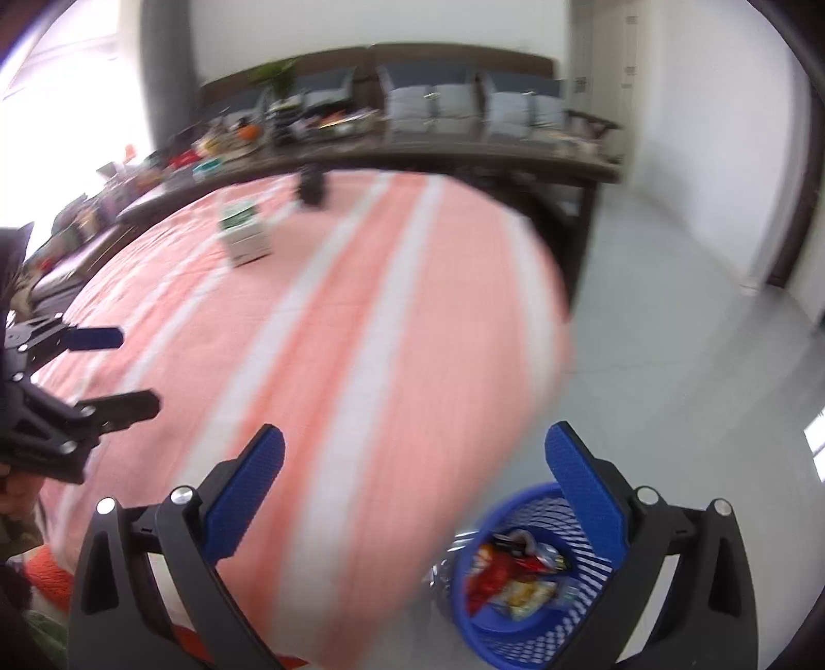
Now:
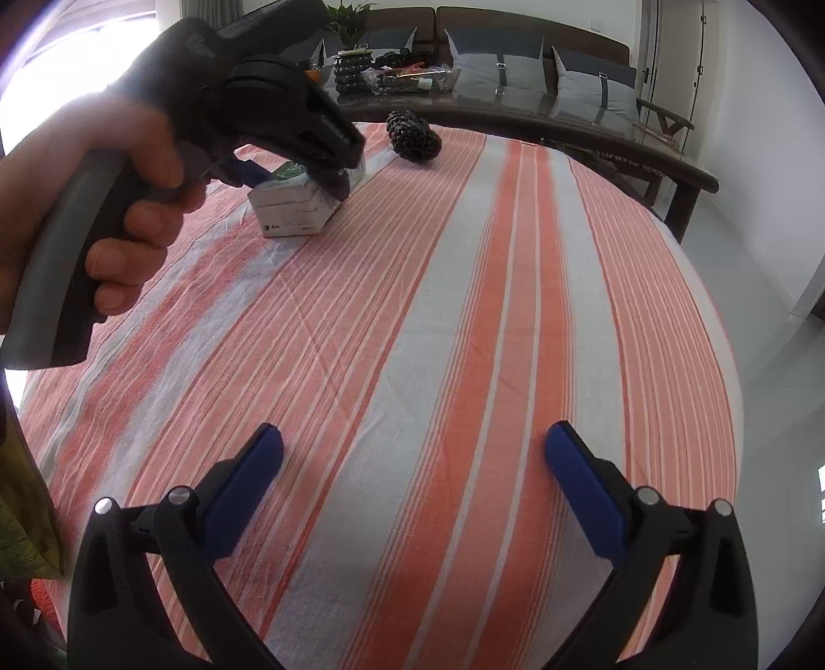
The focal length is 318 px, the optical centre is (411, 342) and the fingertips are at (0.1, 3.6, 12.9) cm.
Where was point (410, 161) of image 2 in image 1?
[311, 207]
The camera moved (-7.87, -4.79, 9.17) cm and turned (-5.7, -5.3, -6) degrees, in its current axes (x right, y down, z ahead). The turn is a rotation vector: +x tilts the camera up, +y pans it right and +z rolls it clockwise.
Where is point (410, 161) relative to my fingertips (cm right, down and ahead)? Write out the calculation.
Same point in image 1: (311, 207)
Lens distortion: too large to triangulate
Depth: about 27.0 cm
Right of the camera: about -0.1 cm
Down from the camera: about -17.5 cm
Offset = (right, down, depth) - fingertips = (-0.1, -17.5, 27.0) - (0.1, 3.6, 12.9) = (-0.2, -21.1, 14.1) cm
Between the fingers? no
